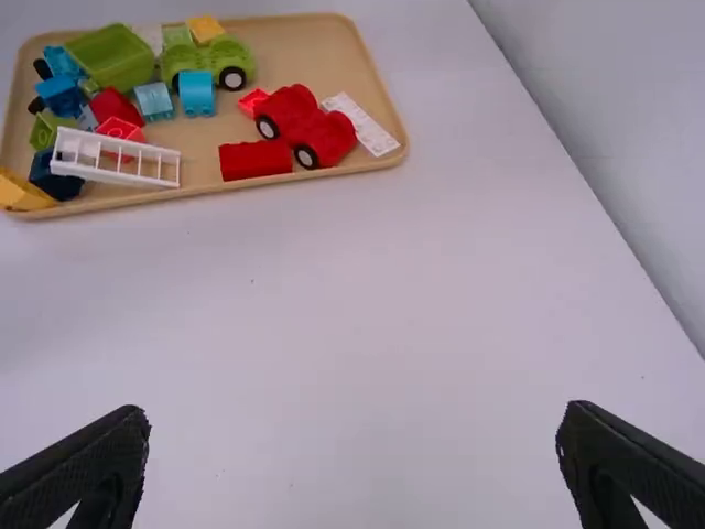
**From the camera, how far is the point at x=632, y=153? Reply in plain English.**
It's about 41.8 centimeters away.

**From the camera, how far is the point at x=263, y=58? Reply in plain English.**
It's about 50.0 centimeters away.

**From the camera, how far is the point at x=409, y=414? Reply in plain English.**
It's about 30.9 centimeters away.

**From the camera, how far is the point at x=619, y=268? Reply in plain English.**
It's about 39.3 centimeters away.

**From the camera, how far is the point at x=28, y=29? Reply in plain English.**
It's about 50.1 centimeters away.

**From the camera, how far is the point at x=166, y=373? Reply in plain English.**
It's about 31.0 centimeters away.

**Along the viewing direction, how far away is the point at x=305, y=498? Reply in plain English.**
Around 27.6 centimeters.

